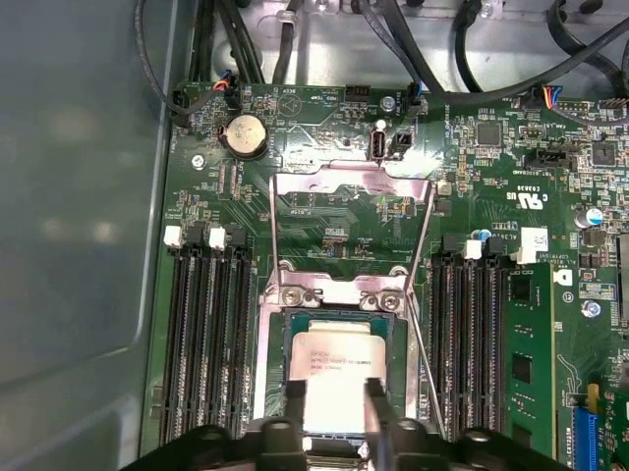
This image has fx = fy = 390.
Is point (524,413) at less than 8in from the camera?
yes
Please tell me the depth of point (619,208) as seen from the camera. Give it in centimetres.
19.2cm
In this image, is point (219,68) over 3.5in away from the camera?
yes
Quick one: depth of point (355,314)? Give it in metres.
0.182m
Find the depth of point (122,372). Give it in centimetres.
16.7cm
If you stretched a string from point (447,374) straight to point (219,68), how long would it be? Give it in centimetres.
20.2cm
